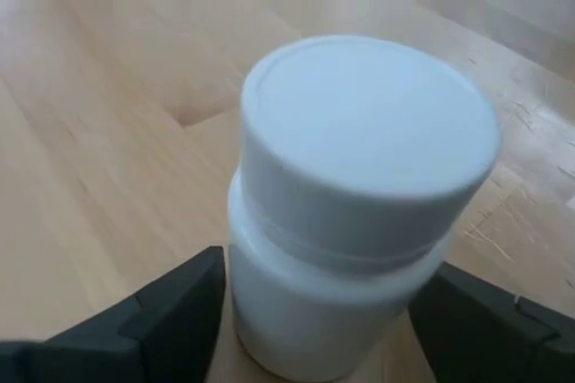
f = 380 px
Question: Set the gripper width for the white cap at pixel column 371, row 142: how wide is it?
Answer: 3.6 cm

